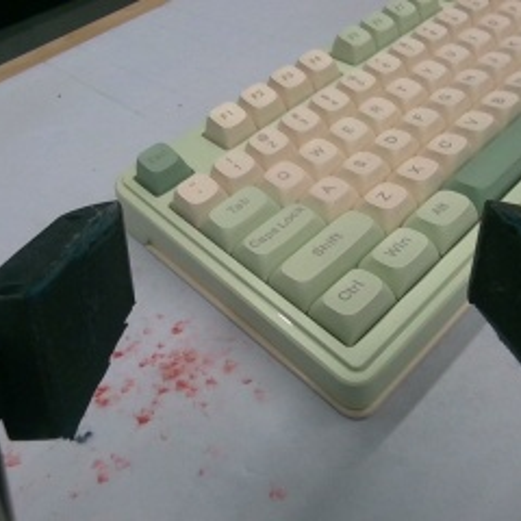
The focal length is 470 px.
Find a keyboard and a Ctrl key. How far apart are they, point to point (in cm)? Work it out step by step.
Keyboard: at (461, 103), depth ~ 20.1 cm
Ctrl key: at (350, 309), depth ~ 14.0 cm
Offset in the image plane ~ 10.0 cm
Depth offset = 20.1 - 14.0 = 6.1 cm
Straight-line distance = sqrt(offset in the image plane**2 + depth offset**2) = sqrt(10.0**2 + 6.1**2) = 11.7 cm
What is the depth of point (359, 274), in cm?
14.9
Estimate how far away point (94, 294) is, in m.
0.088
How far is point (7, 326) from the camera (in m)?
0.070
